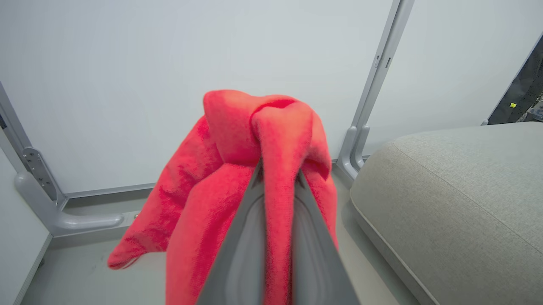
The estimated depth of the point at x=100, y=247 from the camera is 527 mm.
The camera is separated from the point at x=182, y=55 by 477 mm.
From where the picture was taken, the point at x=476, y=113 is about 1061 mm away.
